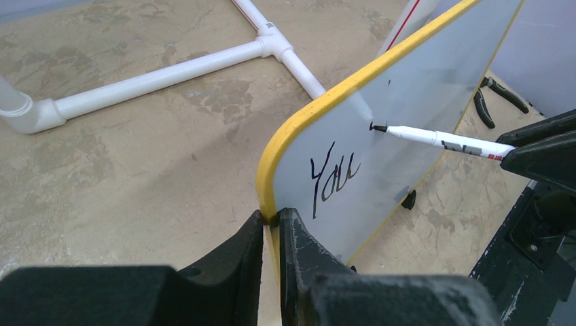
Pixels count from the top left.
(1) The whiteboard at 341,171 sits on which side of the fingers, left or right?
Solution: Right.
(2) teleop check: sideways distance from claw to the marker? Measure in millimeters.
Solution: 121 millimetres to the right.
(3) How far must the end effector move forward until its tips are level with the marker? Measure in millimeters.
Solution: 39 millimetres.
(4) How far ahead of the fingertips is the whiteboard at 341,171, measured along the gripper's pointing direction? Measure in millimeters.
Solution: 31 millimetres.
